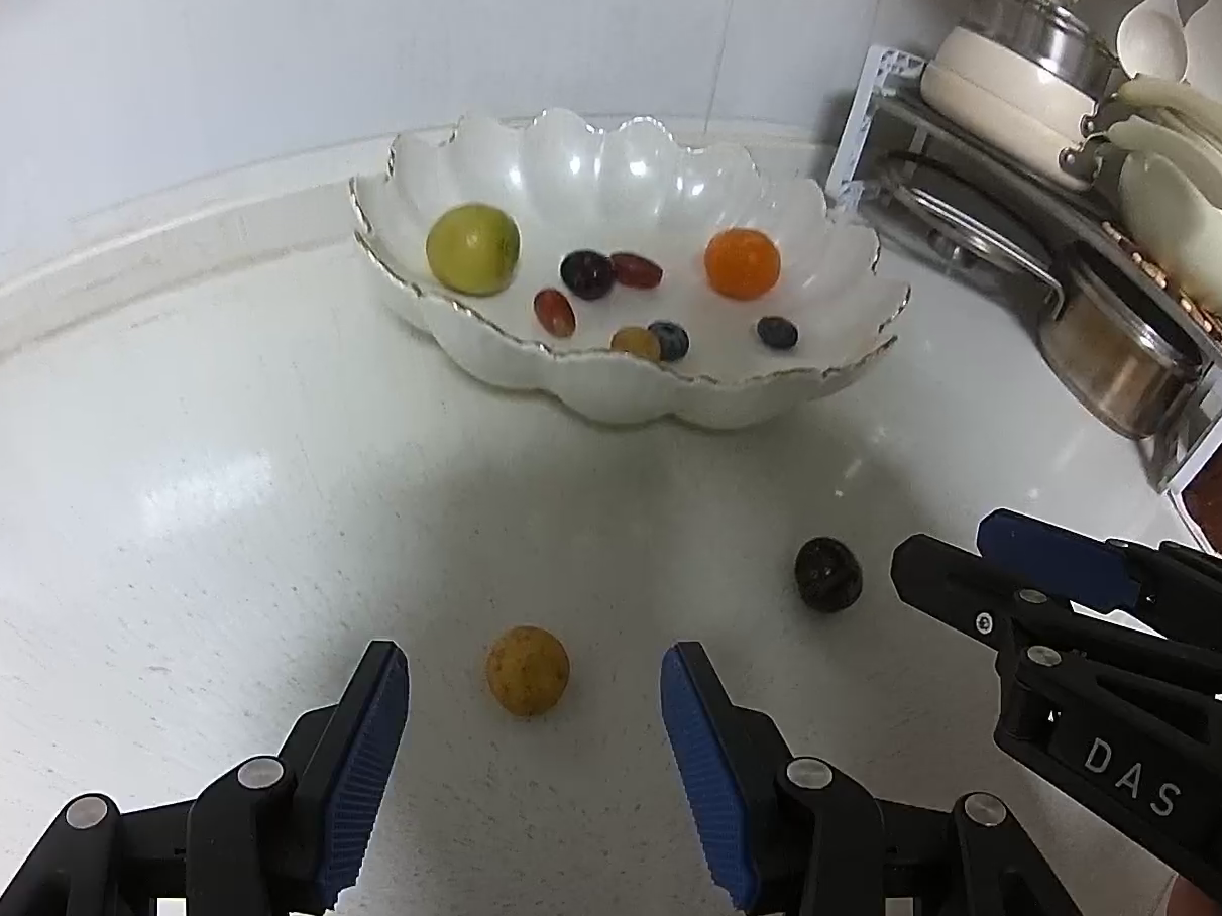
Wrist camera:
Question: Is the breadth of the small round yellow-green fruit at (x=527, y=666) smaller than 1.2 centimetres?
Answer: No.

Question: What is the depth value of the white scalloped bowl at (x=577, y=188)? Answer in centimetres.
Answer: About 37.3 centimetres.

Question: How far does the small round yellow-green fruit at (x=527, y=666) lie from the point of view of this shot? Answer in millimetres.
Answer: About 180 millimetres.

